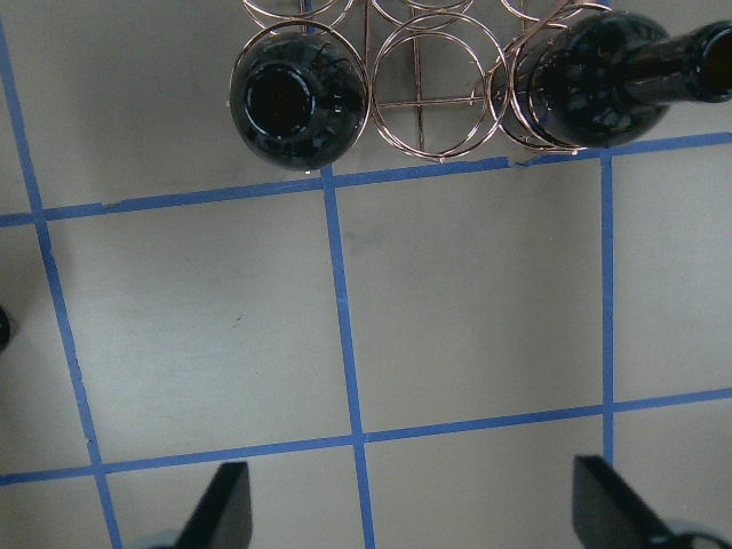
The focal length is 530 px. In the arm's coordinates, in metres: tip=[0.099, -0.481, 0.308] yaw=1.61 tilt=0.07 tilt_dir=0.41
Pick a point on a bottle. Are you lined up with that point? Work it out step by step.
Bottle: pixel (299, 96)
Spot straight below the gripper: (374, 285)
Gap right in the image ≈ -0.034 m
Gap up in the image ≈ 0.117 m
Image right, in the arm's axes = (cos(yaw), sin(yaw)) = (cos(1.61), sin(1.61)) = (-0.039, 0.999)
Image up, in the arm's axes = (-sin(yaw), cos(yaw)) = (-0.999, -0.039)
Move = gap right × image right + gap up × image up = -0.034 × (-0.039, 0.999) + 0.117 × (-0.999, -0.039) = (-0.116, -0.039) m
Goal = tip + move = (0.099, -0.481) + (-0.116, -0.039) = (-0.017, -0.520) m
Length of the move = √((-0.116)² + (-0.039)²) = 0.122 m
Lined up (within 0.02 m)? 0.122 ≥ 0.02, so no
